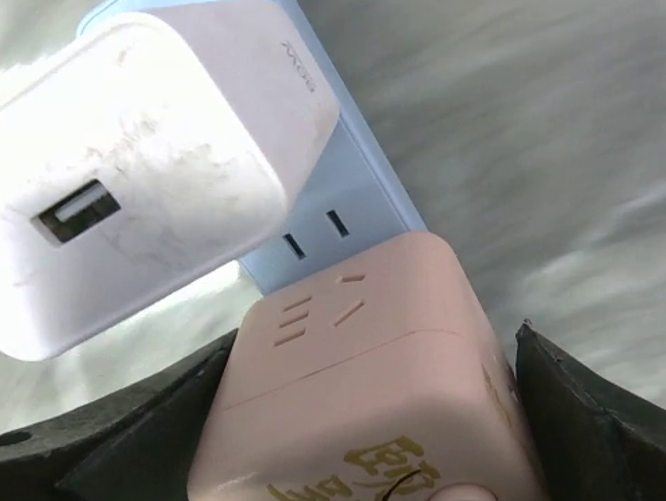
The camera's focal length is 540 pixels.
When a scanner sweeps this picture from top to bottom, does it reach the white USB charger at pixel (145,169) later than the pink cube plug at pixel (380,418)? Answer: no
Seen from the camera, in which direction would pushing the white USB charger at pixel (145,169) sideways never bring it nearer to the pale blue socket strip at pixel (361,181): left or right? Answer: left
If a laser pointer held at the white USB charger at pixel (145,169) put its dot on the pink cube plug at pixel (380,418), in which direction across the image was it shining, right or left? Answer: right
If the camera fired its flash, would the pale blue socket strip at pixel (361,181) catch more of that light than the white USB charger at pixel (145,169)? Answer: no
